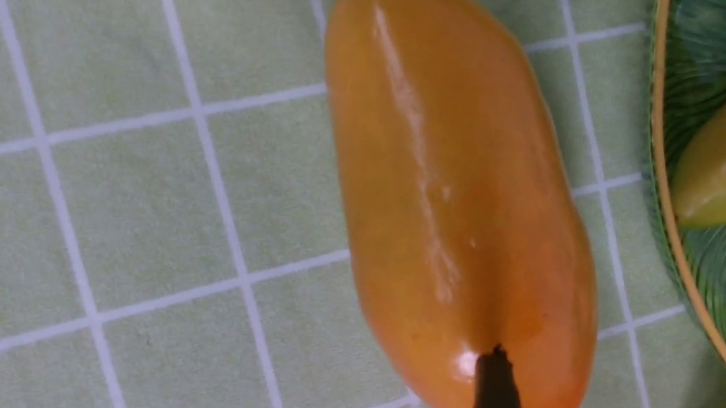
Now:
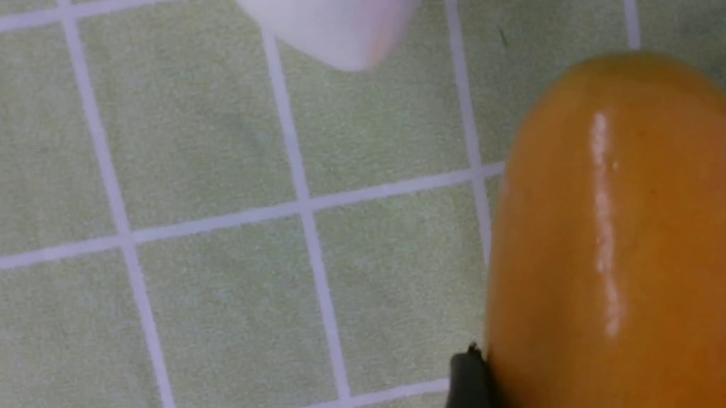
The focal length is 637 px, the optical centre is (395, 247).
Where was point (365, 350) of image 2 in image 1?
[257, 233]
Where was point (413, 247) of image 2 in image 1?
[291, 145]
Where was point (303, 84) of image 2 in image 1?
[192, 13]
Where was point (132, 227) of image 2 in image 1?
[47, 130]
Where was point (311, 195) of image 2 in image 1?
[202, 102]
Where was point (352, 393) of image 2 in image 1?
[249, 271]
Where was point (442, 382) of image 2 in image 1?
[325, 257]
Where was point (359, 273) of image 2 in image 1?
[248, 168]
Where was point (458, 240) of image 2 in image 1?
[327, 139]
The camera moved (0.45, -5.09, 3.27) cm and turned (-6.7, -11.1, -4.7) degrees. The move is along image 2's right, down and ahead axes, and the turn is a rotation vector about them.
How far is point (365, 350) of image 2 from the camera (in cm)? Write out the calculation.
Same point in image 1: (257, 233)
Lens distortion: small
Without the rotation = (257, 233) rotated by (6.7, 11.1, 4.7) degrees = (386, 153)
Disparity in y = 153 − 350 = -197 px
Pixels from centre = 153 − 247 = -94 px
Depth = (focal length × move down − pixels from centre × move ahead) / disparity = (637 × (-5.09) − (-94) × 3.27) / (-197) = (-3242.33 − (-307.38)) / (-197) = -2934.95 / (-197) = 14.9 cm
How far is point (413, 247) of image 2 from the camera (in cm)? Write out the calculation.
Same point in image 1: (291, 145)
Lens distortion: small
Without the rotation = (291, 145) rotated by (6.7, 11.1, 4.7) degrees = (426, 65)
Disparity in y = 65 − 247 = -182 px
Pixels from centre = 65 − 247 = -182 px
Depth = (focal length × move down − pixels from centre × move ahead) / disparity = (637 × (-5.09) − (-182) × 3.27) / (-182) = (-3242.33 − (-595.14)) / (-182) = -2647.19 / (-182) = 14.5 cm
